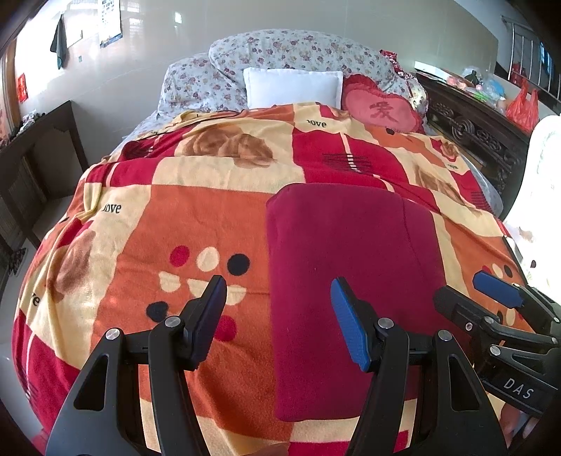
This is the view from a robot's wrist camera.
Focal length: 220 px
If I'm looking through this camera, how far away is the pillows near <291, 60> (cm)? Estimated at 69.1 cm.
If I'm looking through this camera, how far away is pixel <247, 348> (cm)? Estimated at 19.1 cm.
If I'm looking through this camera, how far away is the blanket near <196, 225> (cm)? Estimated at 26.6 cm.
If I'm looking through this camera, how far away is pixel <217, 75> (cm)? Estimated at 69.6 cm.
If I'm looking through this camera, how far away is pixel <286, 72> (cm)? Estimated at 67.7 cm.
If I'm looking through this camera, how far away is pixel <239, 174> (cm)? Estimated at 31.4 cm.
